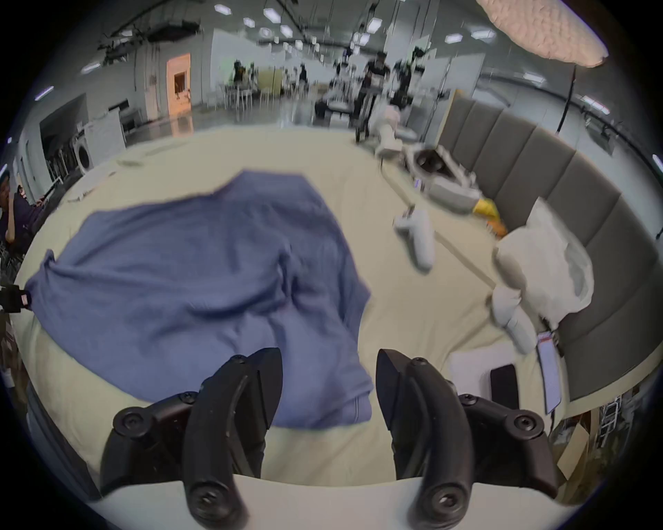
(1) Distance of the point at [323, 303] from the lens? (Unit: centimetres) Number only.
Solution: 20
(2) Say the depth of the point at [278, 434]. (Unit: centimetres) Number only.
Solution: 12
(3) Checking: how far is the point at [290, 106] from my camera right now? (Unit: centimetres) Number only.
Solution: 350
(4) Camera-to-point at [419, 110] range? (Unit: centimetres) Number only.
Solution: 254
